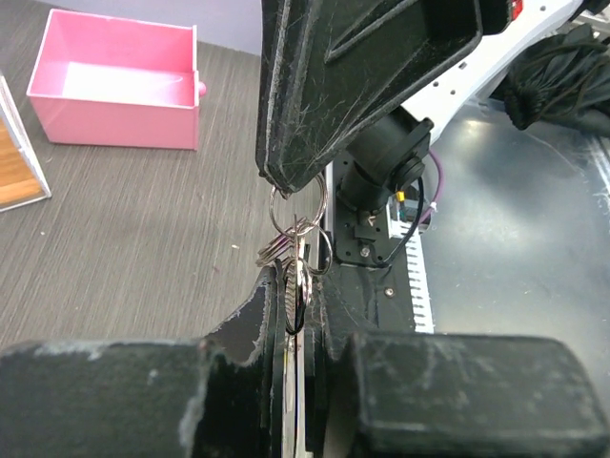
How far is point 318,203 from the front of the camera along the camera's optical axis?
476mm

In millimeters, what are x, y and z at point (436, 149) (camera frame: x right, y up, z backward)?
(204, 128, -584)

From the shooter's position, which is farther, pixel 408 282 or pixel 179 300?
pixel 408 282

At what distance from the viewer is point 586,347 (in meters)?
0.46

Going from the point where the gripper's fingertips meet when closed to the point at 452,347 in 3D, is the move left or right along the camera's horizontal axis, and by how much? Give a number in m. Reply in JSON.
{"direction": "right", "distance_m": 0.017}

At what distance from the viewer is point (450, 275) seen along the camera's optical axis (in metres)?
0.47

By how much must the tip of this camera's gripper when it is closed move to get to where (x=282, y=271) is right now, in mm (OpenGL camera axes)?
(-5, 5, 22)

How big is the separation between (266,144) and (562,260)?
571mm

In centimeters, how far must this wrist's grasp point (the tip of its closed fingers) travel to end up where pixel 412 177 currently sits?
26.9

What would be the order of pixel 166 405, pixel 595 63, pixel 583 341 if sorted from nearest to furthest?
pixel 166 405, pixel 583 341, pixel 595 63

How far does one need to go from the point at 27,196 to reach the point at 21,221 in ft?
0.09

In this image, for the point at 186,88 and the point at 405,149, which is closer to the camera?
the point at 405,149

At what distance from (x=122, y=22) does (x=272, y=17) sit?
465 mm

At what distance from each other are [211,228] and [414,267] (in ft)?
0.81

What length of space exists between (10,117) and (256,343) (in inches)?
15.77

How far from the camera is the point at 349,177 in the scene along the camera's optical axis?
44.7cm

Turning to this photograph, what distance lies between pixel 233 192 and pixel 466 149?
1.267ft

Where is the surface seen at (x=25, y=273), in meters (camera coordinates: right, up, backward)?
(-0.267, -0.040, -0.352)

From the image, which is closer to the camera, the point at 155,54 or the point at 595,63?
the point at 155,54

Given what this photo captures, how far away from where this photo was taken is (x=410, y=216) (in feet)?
1.65

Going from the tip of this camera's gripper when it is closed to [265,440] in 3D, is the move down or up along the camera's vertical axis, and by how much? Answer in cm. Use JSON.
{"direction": "down", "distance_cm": 2.5}

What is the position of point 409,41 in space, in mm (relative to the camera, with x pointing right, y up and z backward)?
(32, 58, -115)

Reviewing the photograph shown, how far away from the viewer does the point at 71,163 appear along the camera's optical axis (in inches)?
16.61

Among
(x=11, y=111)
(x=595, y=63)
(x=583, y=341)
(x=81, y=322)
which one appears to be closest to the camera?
(x=81, y=322)

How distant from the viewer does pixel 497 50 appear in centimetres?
34.8

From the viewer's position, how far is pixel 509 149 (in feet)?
2.06

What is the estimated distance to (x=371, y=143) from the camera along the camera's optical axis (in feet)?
1.22
